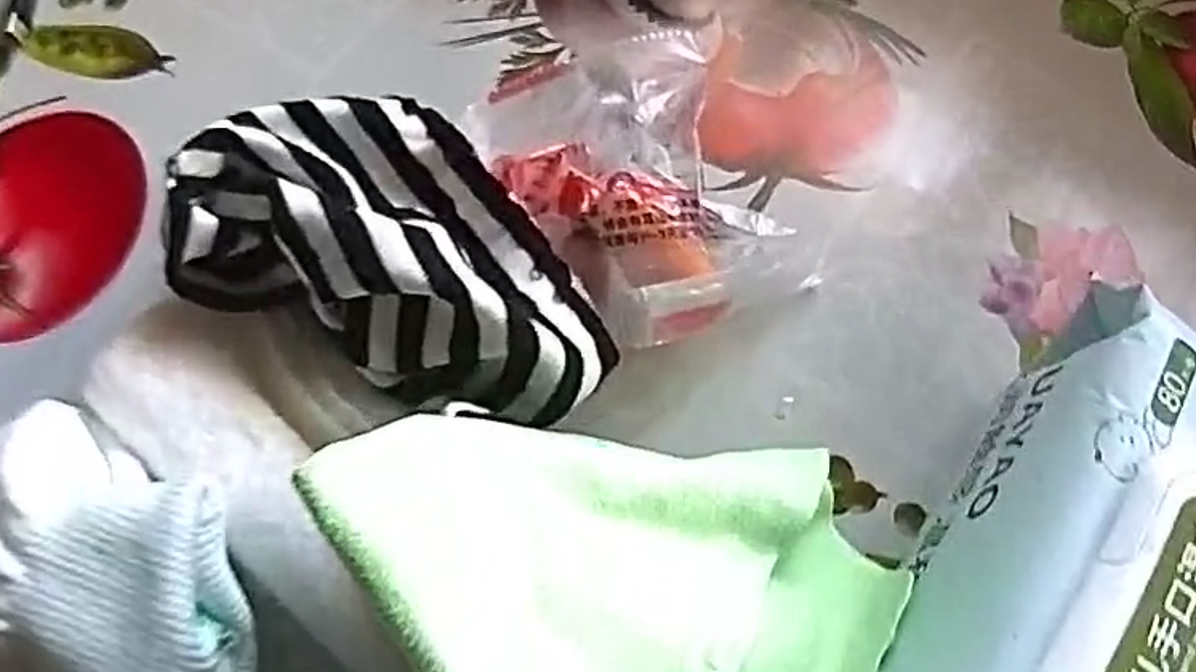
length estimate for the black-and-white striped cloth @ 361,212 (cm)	8.9
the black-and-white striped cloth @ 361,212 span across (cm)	4.8
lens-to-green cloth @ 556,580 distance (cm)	13.6
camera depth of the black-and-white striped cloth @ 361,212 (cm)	16.6
